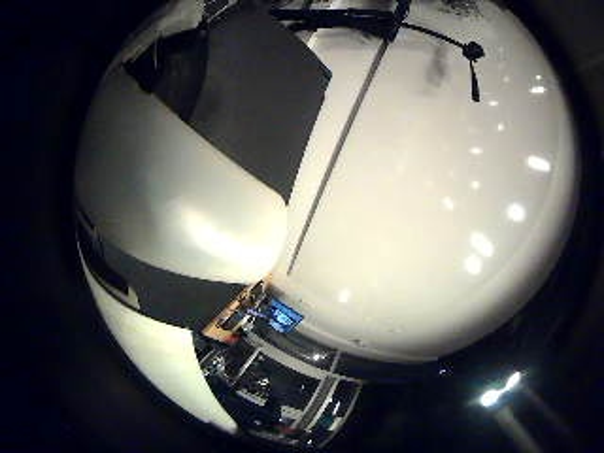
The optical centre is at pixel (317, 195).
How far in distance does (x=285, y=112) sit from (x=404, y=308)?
1413 millimetres

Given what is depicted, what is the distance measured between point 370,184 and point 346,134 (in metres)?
0.240

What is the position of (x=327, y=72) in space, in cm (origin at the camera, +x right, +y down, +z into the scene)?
(-1.3, -47.0, 44.7)

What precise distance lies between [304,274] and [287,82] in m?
1.138

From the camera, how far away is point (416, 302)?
76.2cm

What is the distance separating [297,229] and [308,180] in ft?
1.086

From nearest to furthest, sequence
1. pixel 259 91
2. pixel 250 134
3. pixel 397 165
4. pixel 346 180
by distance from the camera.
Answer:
pixel 259 91, pixel 250 134, pixel 397 165, pixel 346 180

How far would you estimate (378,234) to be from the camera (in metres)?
0.695

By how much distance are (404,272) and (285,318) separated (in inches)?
55.02

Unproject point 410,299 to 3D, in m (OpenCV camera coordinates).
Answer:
(0.564, 0.750, 0.766)

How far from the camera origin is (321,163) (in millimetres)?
653

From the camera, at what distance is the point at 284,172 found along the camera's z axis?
0.573 meters

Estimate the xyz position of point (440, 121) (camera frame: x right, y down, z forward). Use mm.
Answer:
(430, -280, 426)

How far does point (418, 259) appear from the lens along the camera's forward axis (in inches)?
26.46

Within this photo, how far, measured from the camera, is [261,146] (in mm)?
377

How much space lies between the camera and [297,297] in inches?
45.11

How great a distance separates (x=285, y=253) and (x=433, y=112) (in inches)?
46.25

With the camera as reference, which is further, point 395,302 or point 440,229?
point 395,302

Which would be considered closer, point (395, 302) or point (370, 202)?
point (370, 202)

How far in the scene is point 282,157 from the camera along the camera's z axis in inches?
19.89

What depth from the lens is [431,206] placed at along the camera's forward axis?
561 millimetres

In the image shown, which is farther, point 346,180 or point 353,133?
point 346,180

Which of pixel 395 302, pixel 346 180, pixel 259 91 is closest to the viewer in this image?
pixel 259 91
